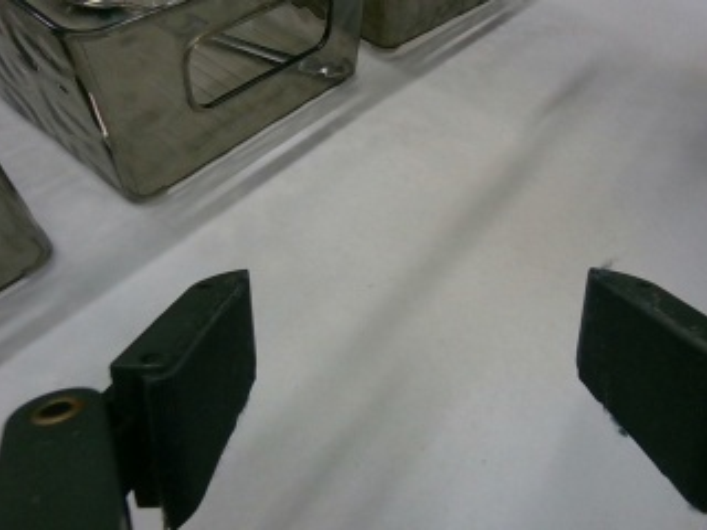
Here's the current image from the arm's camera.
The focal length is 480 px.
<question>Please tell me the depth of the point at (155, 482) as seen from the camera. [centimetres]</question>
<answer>6.8</answer>
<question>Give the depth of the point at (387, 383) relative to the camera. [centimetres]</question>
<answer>17.3</answer>
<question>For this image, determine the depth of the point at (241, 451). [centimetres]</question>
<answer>15.5</answer>
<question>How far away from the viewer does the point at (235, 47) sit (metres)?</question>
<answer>0.193</answer>
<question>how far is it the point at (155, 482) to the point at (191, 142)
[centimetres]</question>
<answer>16.5</answer>
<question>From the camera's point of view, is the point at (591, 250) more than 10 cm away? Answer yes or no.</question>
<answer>yes</answer>
